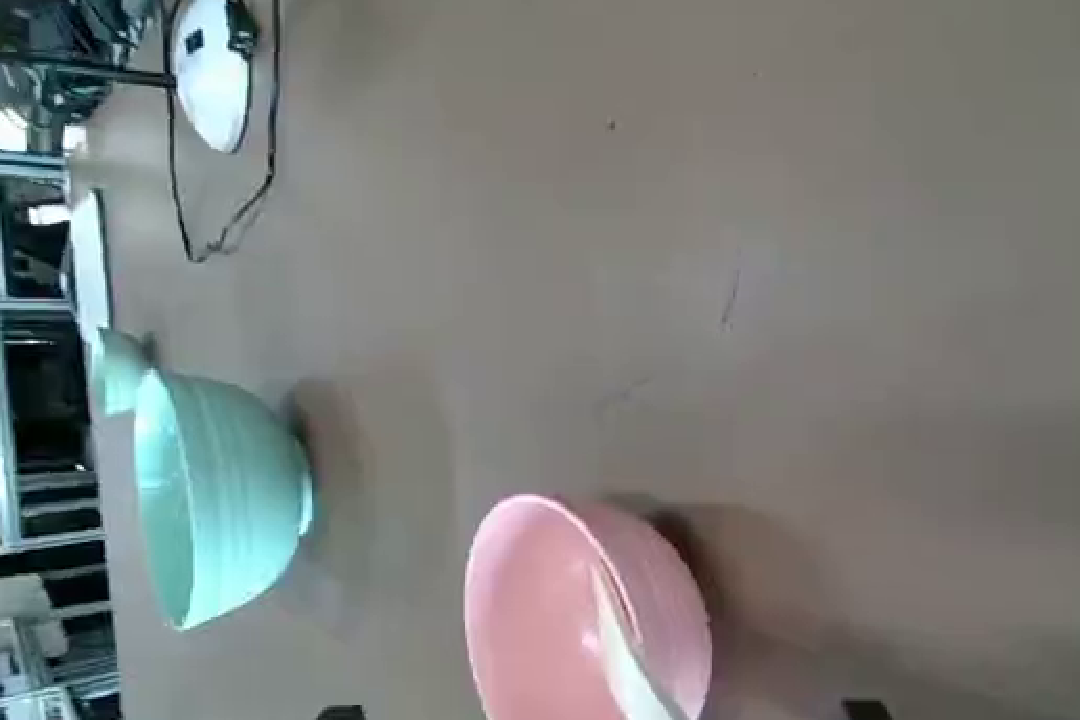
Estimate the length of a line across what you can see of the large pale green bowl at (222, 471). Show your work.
Real span ≈ 16.9 cm
Opposite edges: (212, 381), (238, 605)
Span in pixels = √((238 - 212)² + (605 - 381)²) = 226 px
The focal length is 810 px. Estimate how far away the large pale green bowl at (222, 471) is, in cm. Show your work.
Distance = focal length · real span / span in pixels = 810 · 16.9 / 226 = 60.6 cm
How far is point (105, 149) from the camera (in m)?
1.208
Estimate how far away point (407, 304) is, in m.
0.495
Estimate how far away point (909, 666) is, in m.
0.251
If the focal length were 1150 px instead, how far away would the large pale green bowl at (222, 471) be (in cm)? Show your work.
Distance = focal length · real span / span in pixels = 1150 · 16.9 / 226 = 86.0 cm
